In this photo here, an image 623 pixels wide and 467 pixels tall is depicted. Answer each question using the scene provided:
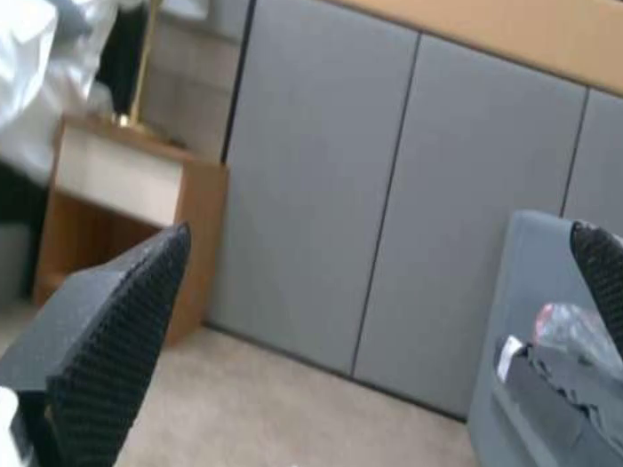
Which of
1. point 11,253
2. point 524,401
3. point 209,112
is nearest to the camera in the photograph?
point 524,401

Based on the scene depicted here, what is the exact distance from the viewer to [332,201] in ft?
4.726

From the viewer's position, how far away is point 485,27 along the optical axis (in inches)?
52.45

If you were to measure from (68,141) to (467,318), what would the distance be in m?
1.254

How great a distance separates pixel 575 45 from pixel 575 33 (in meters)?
0.029

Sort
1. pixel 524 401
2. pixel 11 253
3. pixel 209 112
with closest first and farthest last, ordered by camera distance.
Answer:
pixel 524 401
pixel 11 253
pixel 209 112

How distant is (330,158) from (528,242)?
643mm

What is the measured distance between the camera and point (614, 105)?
1283 mm

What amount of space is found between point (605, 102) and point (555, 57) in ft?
0.631

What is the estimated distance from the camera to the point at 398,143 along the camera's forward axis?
139.4 centimetres

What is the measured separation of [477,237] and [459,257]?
0.075 metres

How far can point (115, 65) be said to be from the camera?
4.815 feet

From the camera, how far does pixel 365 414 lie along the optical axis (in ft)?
4.191

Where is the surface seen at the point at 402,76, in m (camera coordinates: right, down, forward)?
(0.295, -0.382, 1.380)

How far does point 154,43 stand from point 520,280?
1294 millimetres

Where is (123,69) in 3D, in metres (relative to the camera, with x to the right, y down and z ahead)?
(-0.621, -0.407, 1.467)

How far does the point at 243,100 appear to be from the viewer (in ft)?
4.797

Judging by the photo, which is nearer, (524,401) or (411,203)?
(524,401)

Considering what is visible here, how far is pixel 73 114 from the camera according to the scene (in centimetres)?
122.7

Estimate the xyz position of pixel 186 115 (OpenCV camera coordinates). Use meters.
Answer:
(-0.422, -0.299, 1.492)

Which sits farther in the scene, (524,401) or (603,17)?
(603,17)

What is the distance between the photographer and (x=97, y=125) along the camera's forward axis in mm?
1211

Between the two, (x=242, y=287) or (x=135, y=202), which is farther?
(x=242, y=287)
